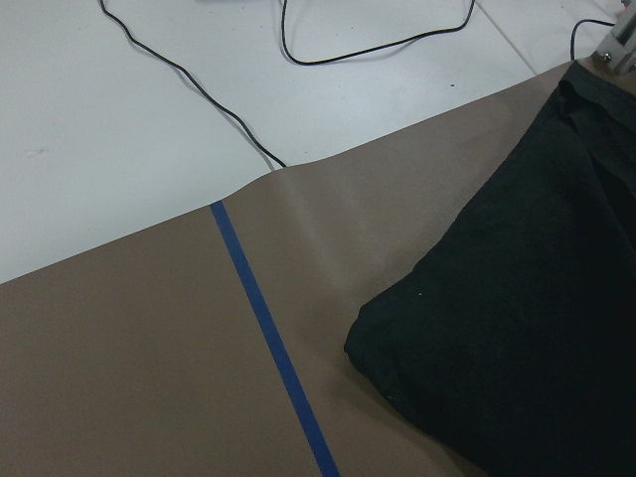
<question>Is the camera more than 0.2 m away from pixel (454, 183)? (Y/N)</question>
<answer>Y</answer>
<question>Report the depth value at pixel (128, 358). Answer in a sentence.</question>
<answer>The range from the camera to pixel (128, 358) is 0.316 m.</answer>
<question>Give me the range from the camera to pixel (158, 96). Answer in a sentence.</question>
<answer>From the lens, pixel (158, 96) is about 0.533 m away.</answer>
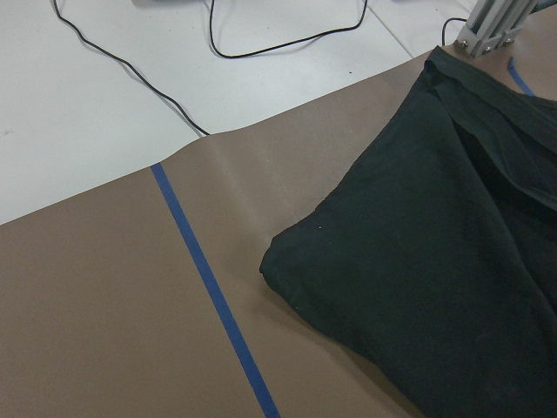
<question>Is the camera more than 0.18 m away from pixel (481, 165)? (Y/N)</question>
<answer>Y</answer>
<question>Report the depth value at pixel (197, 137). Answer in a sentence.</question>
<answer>The range from the camera to pixel (197, 137) is 0.529 m.</answer>
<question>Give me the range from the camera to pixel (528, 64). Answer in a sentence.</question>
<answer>From the lens, pixel (528, 64) is about 0.467 m away.</answer>
